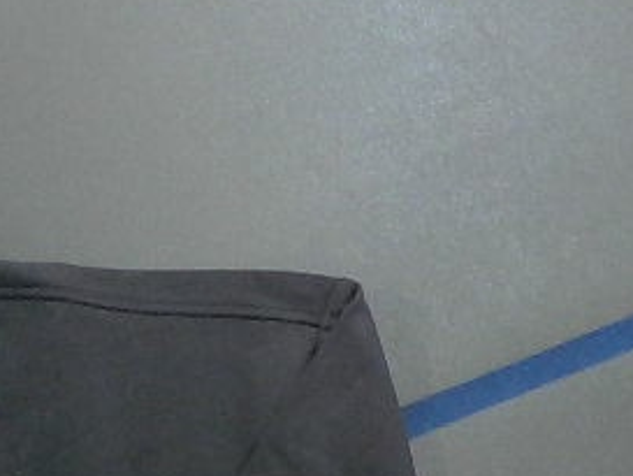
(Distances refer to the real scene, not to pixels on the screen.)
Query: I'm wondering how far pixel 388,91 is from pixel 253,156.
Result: That's roughly 5.3 cm.
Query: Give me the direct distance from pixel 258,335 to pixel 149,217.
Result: 6.0 cm
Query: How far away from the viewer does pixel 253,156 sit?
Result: It's 37.6 cm away.
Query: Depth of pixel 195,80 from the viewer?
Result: Its depth is about 39.3 cm.
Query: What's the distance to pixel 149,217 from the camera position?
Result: Depth: 37.1 cm.
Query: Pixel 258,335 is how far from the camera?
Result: About 34.6 cm.
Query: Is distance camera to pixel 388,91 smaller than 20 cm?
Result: No
